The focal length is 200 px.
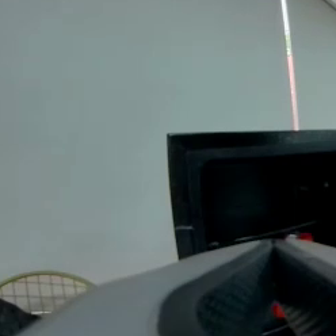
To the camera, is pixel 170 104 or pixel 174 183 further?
pixel 170 104

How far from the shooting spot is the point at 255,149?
0.784 feet

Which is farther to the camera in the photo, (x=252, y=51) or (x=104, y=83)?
(x=252, y=51)

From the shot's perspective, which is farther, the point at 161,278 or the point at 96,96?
the point at 96,96

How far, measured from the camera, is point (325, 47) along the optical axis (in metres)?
1.161

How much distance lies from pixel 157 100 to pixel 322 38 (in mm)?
1563

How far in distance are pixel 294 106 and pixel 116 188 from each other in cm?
108.9

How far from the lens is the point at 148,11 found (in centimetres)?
82.8

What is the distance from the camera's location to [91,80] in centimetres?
79.6

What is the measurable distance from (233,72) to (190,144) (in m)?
0.885

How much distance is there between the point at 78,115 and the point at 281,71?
110.9 centimetres

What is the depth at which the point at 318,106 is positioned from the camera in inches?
44.28

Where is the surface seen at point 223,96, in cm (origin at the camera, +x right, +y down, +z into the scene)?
(24.7, -34.5, 93.2)

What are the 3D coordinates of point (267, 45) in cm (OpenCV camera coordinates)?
(54.7, -75.8, 99.9)

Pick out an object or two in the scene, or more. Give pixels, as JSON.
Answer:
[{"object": "fridge", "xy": [284, 191]}]

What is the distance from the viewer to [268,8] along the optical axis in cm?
100.2

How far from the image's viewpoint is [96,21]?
78.1 centimetres

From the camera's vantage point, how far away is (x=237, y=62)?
0.949m
